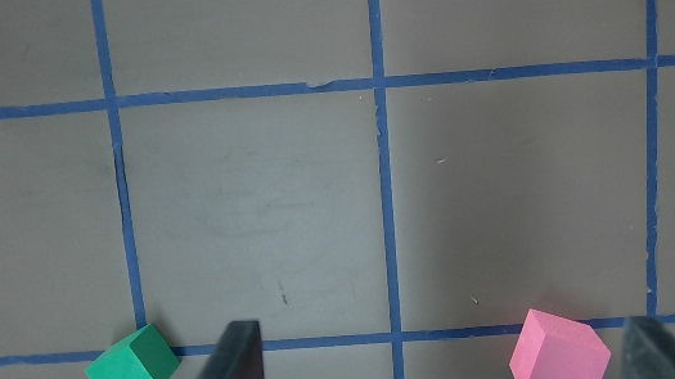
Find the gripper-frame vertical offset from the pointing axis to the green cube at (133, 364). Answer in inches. The gripper's vertical error to the green cube at (133, 364), expressed in its own frame, is 7.4 in down.
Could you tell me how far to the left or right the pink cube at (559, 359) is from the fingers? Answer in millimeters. Roughly 115 mm to the right for the pink cube at (559, 359).
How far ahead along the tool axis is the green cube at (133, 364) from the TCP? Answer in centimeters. Close to 32.2 cm.
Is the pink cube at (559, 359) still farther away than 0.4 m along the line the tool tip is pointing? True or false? False.
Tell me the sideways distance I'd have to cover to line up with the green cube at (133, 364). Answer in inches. Just about 9.8 in to the left.
